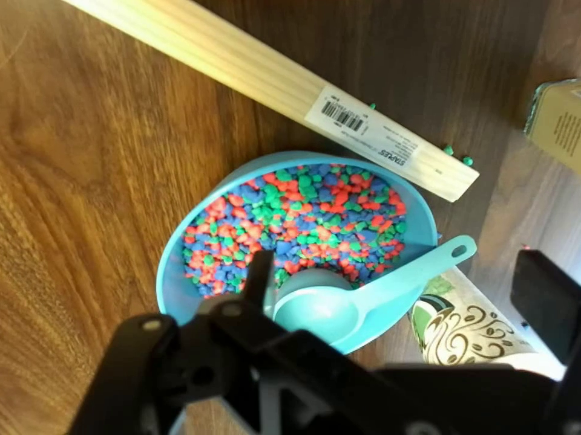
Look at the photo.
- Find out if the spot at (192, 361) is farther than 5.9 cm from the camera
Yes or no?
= Yes
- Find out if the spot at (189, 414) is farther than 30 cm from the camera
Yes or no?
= Yes
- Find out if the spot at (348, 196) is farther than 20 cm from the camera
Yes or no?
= Yes
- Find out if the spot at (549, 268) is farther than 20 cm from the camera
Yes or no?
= No
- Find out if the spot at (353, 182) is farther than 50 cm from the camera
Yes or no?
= No
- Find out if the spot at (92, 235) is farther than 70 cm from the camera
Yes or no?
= No
